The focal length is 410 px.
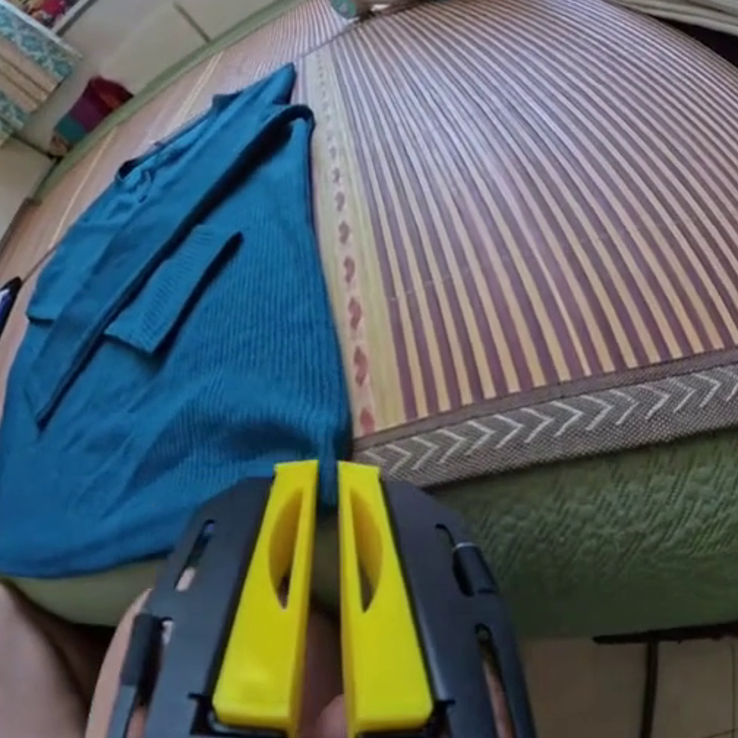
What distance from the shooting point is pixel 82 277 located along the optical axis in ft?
2.664

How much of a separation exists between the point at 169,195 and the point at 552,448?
86.0 centimetres

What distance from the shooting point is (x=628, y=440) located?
245 mm

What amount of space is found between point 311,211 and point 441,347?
290mm

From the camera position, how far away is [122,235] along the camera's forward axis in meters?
0.782

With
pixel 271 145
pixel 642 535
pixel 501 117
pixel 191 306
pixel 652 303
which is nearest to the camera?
pixel 642 535

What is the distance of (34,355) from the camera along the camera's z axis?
787 millimetres

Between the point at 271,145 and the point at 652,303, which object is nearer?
the point at 652,303

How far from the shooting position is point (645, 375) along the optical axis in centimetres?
26.2

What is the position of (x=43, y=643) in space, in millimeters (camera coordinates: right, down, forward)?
(-678, 531, 537)

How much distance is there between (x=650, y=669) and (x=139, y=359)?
1328 mm

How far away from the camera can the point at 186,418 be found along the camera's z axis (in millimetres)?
451

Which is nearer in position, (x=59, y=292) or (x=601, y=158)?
(x=601, y=158)

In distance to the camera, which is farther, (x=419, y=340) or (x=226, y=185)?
(x=226, y=185)

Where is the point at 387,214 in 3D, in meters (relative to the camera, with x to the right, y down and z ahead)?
(0.022, -0.173, 0.454)

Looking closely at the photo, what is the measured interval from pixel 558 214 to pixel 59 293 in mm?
1065

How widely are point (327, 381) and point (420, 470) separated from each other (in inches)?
4.96

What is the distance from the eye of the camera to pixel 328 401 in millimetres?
363

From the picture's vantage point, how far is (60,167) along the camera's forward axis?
7.530 feet

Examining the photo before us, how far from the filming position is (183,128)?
1095 mm

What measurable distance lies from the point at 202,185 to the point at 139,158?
580 mm

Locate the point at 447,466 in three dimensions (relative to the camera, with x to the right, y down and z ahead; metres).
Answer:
(0.059, 0.069, 0.293)

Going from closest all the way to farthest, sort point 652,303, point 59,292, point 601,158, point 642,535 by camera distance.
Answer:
1. point 642,535
2. point 652,303
3. point 601,158
4. point 59,292
